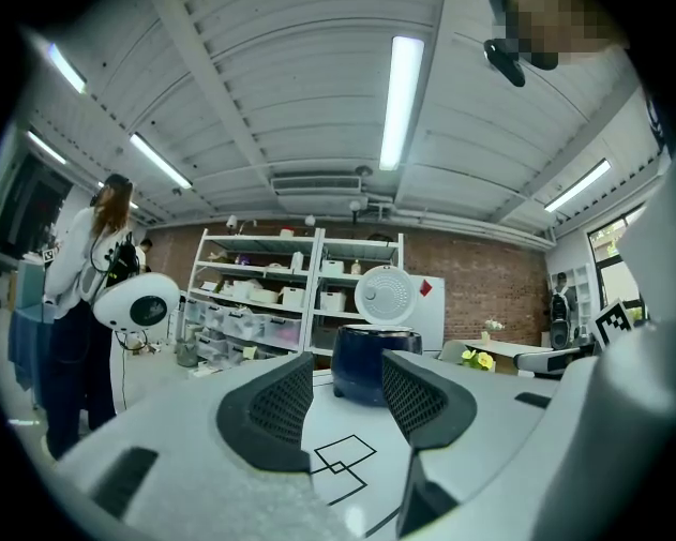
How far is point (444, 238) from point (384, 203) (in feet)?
4.090

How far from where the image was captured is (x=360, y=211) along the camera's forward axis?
100.00 inches

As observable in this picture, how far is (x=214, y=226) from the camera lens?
3.010 meters

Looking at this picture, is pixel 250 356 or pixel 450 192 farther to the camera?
pixel 450 192

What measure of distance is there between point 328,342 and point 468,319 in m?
2.210

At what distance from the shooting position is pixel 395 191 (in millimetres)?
2267

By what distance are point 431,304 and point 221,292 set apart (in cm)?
262.1

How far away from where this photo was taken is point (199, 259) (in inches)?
84.01

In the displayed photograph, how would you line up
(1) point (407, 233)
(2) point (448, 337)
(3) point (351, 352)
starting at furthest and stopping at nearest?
1. (1) point (407, 233)
2. (2) point (448, 337)
3. (3) point (351, 352)

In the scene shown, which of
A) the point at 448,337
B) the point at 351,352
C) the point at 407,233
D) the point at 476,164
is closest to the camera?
the point at 351,352

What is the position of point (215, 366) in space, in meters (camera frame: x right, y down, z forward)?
(-1.534, 1.191, 1.582)

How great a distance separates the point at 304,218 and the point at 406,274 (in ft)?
7.765

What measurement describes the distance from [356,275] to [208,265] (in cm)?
211.1

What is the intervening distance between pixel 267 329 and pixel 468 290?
297.4 centimetres

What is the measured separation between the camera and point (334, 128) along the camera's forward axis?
1429 mm

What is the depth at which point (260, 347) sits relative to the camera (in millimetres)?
1666

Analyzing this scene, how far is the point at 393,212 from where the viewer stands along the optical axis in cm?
222.3

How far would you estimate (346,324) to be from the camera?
220.3cm

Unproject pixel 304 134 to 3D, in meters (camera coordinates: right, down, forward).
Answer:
(-0.396, -1.561, 1.534)

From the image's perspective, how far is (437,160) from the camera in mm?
1564

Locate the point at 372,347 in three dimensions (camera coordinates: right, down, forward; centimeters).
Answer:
(8.6, 19.7, 38.4)

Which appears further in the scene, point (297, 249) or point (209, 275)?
point (209, 275)

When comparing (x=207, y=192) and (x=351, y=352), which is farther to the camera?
(x=207, y=192)
